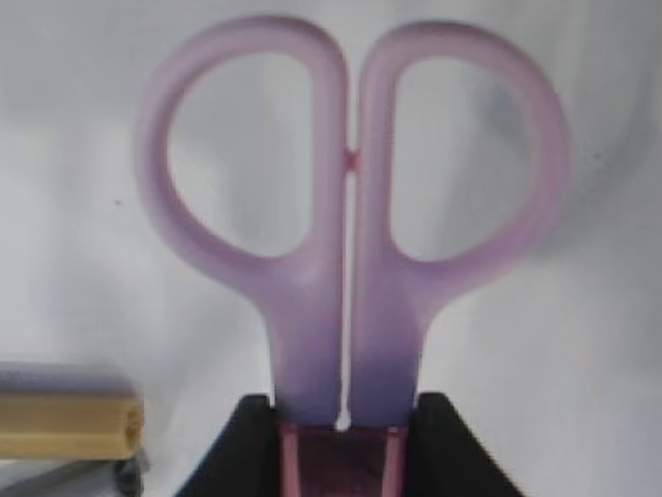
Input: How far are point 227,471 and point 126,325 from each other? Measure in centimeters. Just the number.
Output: 7.5
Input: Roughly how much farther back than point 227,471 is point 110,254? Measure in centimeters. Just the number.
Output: 6.4
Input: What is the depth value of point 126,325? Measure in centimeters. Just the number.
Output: 16.3
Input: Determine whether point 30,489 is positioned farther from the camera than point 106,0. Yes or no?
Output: Yes
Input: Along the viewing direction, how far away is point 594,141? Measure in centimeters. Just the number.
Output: 14.2
